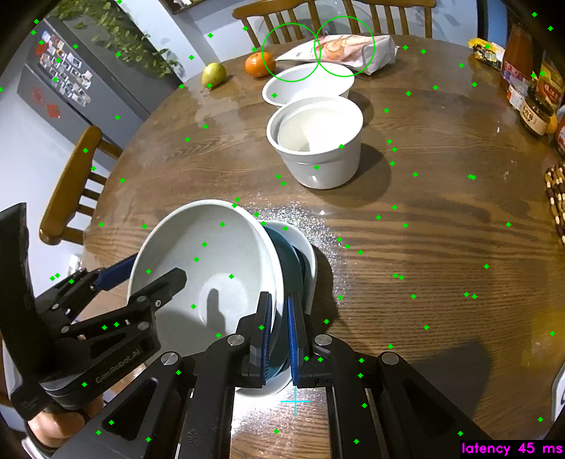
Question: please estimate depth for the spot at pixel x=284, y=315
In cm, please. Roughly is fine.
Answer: around 11 cm

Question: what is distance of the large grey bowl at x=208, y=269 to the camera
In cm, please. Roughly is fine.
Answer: around 18 cm

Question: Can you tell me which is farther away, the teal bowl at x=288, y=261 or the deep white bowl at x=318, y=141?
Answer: the deep white bowl

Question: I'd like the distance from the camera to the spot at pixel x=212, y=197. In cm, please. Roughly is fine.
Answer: around 25 cm

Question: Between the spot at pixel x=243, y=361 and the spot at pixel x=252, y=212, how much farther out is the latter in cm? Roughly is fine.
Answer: around 15 cm

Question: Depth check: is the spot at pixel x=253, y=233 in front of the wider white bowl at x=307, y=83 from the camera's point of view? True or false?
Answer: true

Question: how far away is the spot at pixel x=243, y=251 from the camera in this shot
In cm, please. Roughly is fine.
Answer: around 17 cm

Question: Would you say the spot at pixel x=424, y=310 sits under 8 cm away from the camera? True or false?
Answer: false

